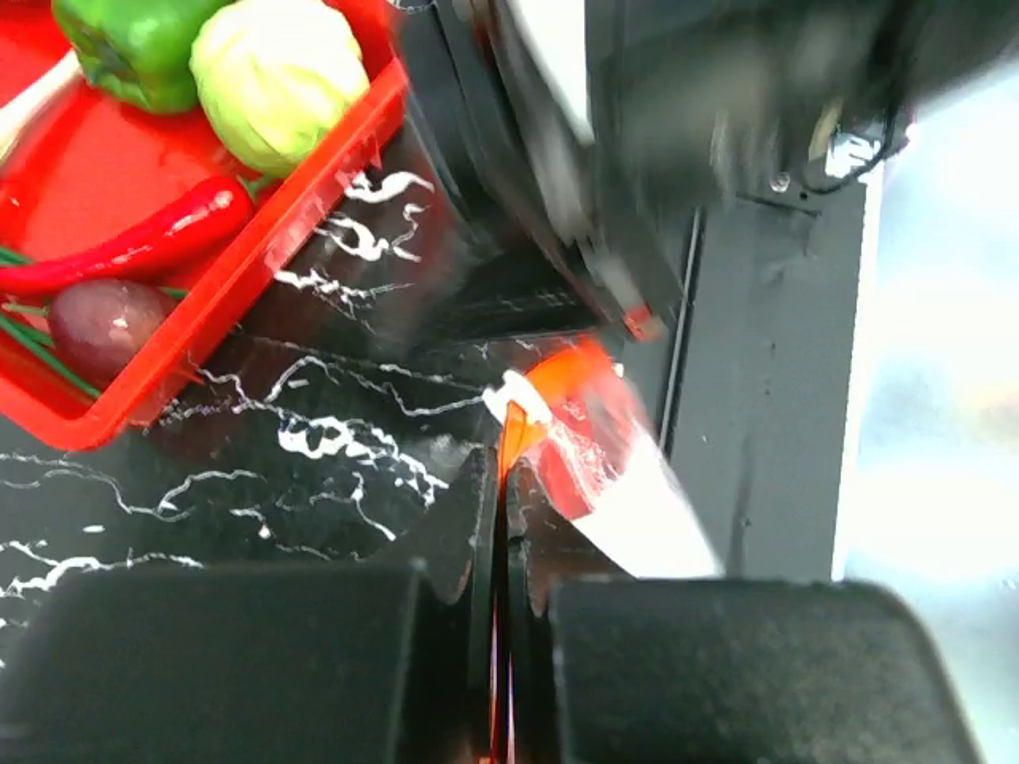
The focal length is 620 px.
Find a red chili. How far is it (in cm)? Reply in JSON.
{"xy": [214, 210], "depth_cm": 35.8}
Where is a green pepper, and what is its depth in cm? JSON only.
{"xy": [132, 43], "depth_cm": 33.0}
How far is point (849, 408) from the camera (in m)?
0.42
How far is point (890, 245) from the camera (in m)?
0.45
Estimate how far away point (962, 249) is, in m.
0.46
